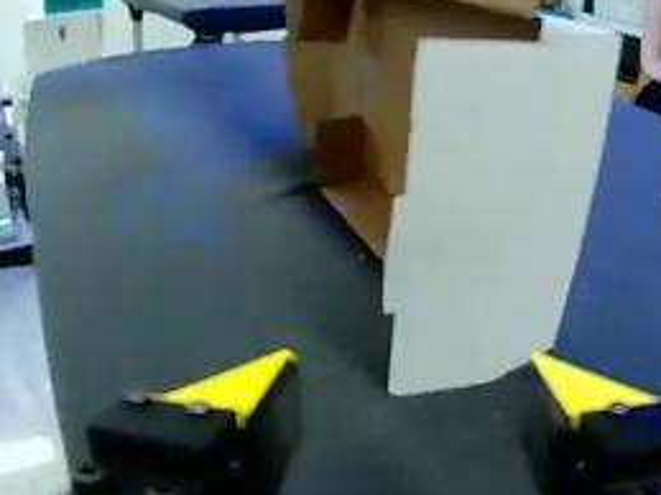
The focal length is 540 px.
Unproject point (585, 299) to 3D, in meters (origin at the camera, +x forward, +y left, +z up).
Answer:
(0.256, -0.131, -0.031)

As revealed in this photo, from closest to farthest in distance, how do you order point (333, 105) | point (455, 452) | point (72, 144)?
point (455, 452) < point (333, 105) < point (72, 144)

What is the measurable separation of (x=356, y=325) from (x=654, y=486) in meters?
0.18

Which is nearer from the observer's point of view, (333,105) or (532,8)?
(532,8)

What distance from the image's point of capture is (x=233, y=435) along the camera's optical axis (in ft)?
0.29

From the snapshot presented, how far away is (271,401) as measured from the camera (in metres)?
0.11

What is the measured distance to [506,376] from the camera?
0.695ft

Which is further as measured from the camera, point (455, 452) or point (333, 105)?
point (333, 105)

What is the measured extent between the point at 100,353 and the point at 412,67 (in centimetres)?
21.1

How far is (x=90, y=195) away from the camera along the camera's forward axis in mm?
341

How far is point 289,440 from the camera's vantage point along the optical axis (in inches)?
4.70

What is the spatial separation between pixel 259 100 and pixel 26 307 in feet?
4.05

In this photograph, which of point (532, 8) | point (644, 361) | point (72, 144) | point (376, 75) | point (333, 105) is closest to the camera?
point (532, 8)

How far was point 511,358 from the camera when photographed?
210mm

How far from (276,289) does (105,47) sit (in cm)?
284.3

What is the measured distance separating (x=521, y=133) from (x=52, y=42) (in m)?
2.84

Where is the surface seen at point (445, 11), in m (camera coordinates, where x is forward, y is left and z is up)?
(0.227, -0.052, 0.109)

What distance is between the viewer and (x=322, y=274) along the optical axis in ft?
0.91

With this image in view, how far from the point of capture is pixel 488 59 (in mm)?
137

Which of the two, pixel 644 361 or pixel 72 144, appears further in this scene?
pixel 72 144

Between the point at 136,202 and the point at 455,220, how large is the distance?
0.24 metres

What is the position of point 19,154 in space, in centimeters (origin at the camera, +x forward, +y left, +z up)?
(156.7, 106.1, 26.2)

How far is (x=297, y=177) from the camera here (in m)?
0.38
